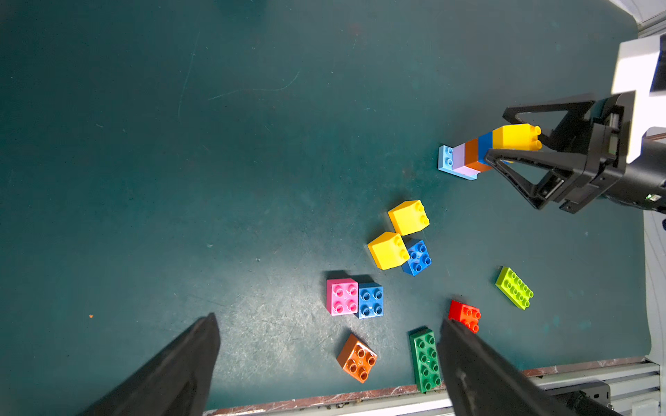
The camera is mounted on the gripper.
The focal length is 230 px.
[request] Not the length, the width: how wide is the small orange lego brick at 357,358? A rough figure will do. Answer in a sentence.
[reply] The real-world width of the small orange lego brick at 357,358 is close to 4 centimeters.
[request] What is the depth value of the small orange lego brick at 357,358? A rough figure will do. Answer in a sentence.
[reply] From the viewpoint of this photo, the small orange lego brick at 357,358 is 26 centimeters away.
